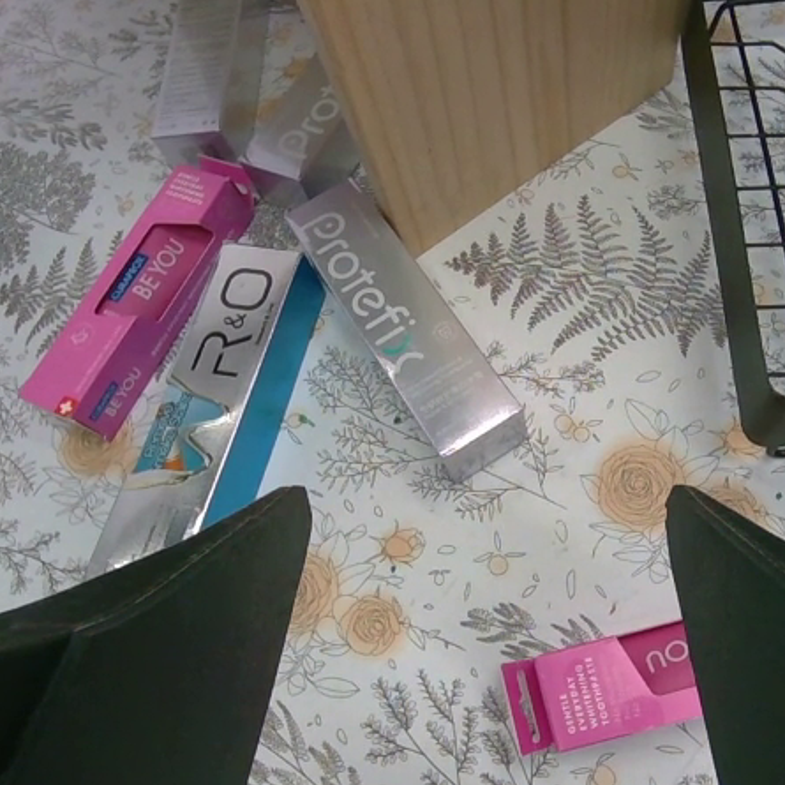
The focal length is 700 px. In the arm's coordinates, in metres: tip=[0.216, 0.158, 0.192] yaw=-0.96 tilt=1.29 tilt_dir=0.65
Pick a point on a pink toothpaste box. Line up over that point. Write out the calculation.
Pink toothpaste box: pixel (96, 369)
Where the gripper would land: (537, 615)
Offset right in the picture: about -0.221 m
Offset up in the picture: about 0.118 m
Picture right, in the arm's axes = (cos(yaw), sin(yaw)) = (cos(-0.96), sin(-0.96)) = (0.574, -0.819)
Picture up, in the arm's axes = (-sin(yaw), cos(yaw)) = (0.819, 0.574)
Move = offset right * picture right + offset up * picture up = -0.221 * (0.574, -0.819) + 0.118 * (0.819, 0.574) = (-0.030, 0.249) m
Goal = tip + move = (0.216, 0.158) + (-0.030, 0.249) = (0.186, 0.407) m
Length of the move = sqrt((-0.030)^2 + 0.249^2) = 0.251 m
Already lined up (within 0.02 m)? 0.251 >= 0.02, so no
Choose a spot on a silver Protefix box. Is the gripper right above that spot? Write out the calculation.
Silver Protefix box: pixel (214, 66)
Where the gripper would land: (537, 615)
Offset right in the picture: about -0.189 m
Offset up in the picture: about 0.320 m
Picture right, in the arm's axes = (cos(yaw), sin(yaw)) = (cos(-0.96), sin(-0.96)) = (0.574, -0.819)
Picture up, in the arm's axes = (-sin(yaw), cos(yaw)) = (0.819, 0.574)
Move = offset right * picture right + offset up * picture up = -0.189 * (0.574, -0.819) + 0.320 * (0.819, 0.574) = (0.154, 0.338) m
Goal = tip + move = (0.216, 0.158) + (0.154, 0.338) = (0.370, 0.496) m
Length of the move = sqrt(0.154^2 + 0.338^2) = 0.371 m
Lined up (within 0.02 m)? 0.371 >= 0.02, so no
